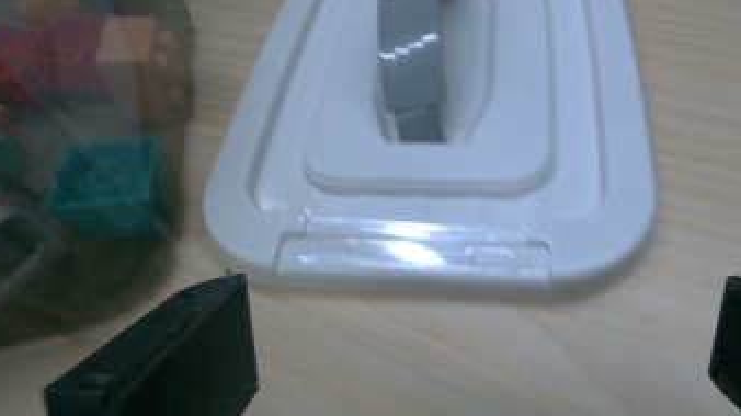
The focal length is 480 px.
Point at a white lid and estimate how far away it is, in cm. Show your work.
Pixel: (432, 160)
Opposite edges: (222, 147), (650, 147)
Size in pixels = 650 − 222 = 428 px
Actual size ≈ 17.1 cm
Depth = focal length × actual size ÷ size in pixels = 480 × 17.1 ÷ 428 = 19.2 cm
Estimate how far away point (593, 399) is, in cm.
14.4
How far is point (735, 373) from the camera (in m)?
0.08
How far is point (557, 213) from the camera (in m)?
0.17
